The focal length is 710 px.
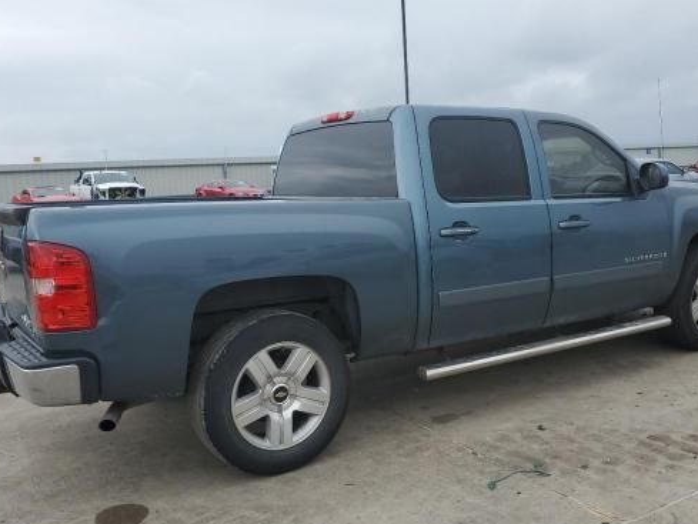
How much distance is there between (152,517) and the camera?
3.29 m

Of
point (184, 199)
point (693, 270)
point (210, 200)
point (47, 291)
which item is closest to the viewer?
point (47, 291)

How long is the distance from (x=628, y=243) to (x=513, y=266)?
3.69 feet

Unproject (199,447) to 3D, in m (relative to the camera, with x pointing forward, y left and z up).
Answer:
(4.12, 0.86, -1.07)

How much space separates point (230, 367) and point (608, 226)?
110 inches

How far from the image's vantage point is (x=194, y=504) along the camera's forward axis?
3.39 m

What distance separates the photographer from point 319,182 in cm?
481

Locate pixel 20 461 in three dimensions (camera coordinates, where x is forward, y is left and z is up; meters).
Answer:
(4.04, 1.84, -1.12)

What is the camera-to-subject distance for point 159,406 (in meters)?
4.88

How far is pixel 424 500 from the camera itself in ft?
10.8

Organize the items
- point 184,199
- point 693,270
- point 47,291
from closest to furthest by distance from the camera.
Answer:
point 47,291 < point 184,199 < point 693,270

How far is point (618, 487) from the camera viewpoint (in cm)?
331

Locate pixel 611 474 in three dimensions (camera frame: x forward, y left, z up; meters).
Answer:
(3.45, -1.29, -1.05)

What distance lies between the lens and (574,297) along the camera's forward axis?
4.63m

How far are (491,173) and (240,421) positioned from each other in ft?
7.01

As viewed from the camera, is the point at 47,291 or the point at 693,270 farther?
the point at 693,270

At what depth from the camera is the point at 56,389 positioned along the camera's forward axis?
3.13m

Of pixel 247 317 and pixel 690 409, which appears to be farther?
pixel 690 409

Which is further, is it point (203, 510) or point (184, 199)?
point (184, 199)

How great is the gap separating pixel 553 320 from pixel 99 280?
113 inches

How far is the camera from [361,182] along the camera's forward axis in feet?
14.4

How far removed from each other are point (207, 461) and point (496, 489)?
5.14 feet

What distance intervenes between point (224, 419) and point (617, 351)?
357 cm
